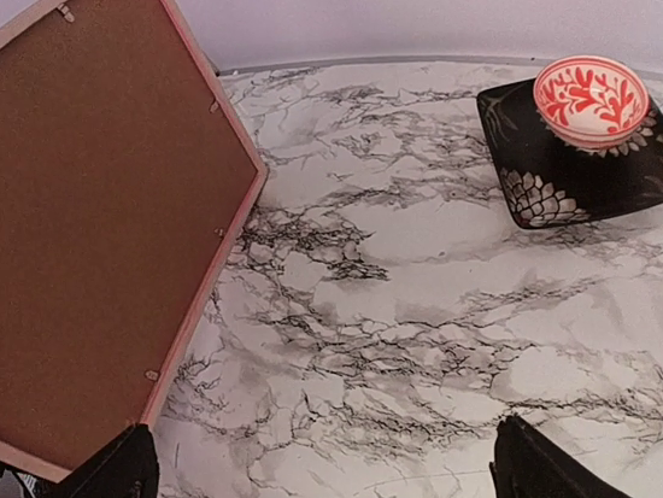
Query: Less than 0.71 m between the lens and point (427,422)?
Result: yes
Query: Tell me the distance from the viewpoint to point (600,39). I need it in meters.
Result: 0.387
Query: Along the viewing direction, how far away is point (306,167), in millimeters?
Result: 521
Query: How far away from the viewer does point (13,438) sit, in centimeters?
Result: 22.2
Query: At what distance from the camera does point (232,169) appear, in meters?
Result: 0.442
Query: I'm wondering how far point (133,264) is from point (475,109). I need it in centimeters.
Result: 40.2
